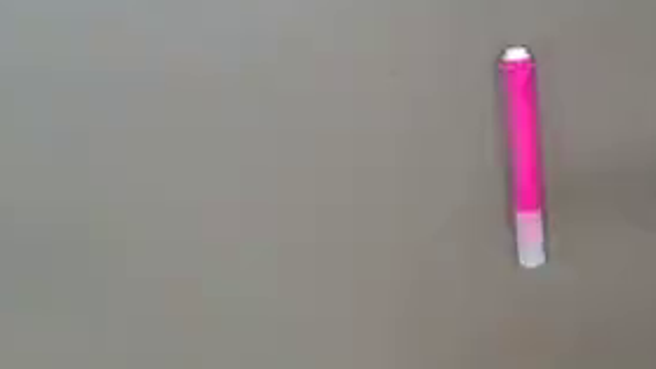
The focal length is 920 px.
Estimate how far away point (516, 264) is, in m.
0.57
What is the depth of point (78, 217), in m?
0.56
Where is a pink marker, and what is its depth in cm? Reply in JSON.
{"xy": [520, 95], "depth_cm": 53.6}
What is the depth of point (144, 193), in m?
0.56
